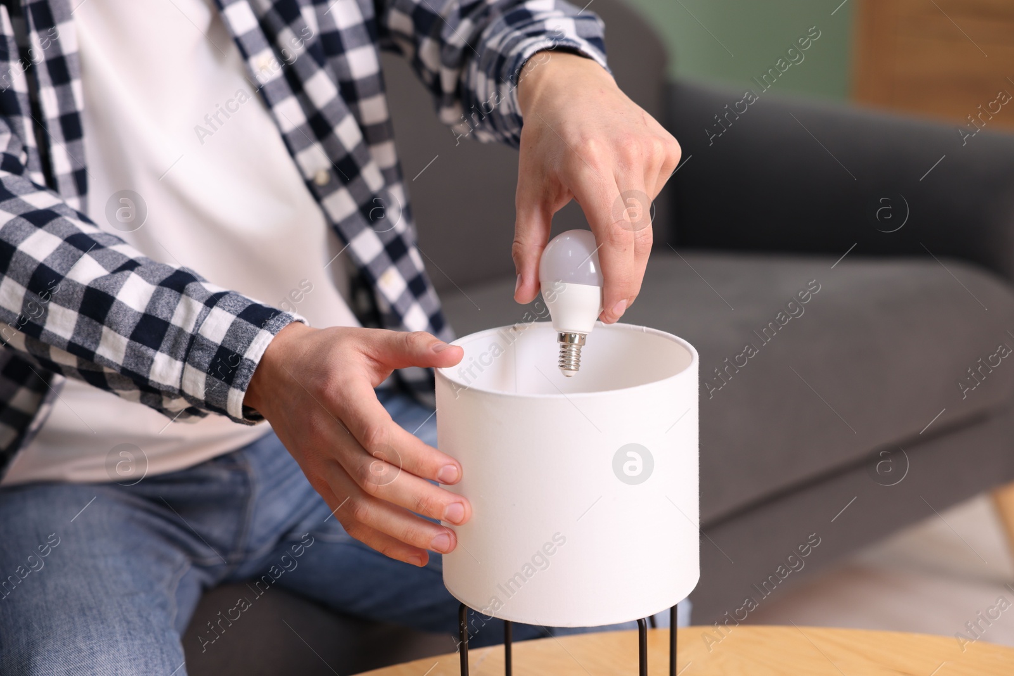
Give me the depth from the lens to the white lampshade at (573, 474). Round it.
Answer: 75 centimeters
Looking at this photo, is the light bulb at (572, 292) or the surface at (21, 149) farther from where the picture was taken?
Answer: The surface at (21, 149)
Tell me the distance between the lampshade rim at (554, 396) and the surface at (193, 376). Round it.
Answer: 28 centimeters
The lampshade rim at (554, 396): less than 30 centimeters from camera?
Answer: Nope
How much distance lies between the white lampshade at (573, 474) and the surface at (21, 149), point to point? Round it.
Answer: 54 centimeters
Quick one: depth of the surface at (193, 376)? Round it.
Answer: 90 centimeters
